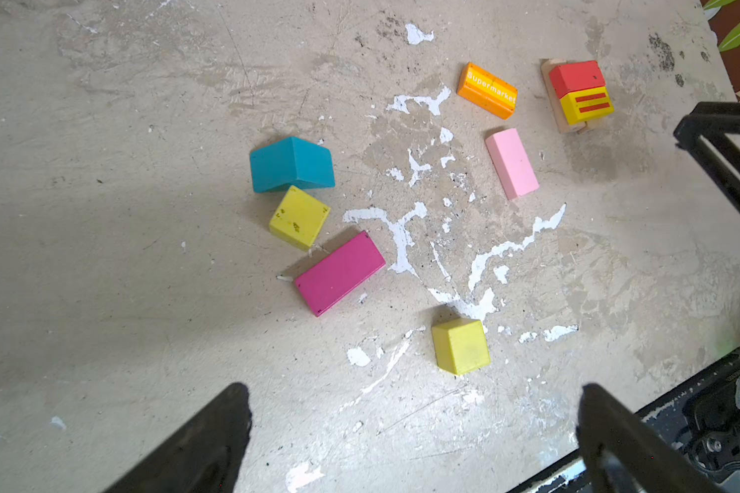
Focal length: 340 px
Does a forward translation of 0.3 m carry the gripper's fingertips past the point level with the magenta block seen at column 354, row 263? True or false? True
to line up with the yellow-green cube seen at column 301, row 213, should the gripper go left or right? Left
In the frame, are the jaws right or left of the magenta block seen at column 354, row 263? Right
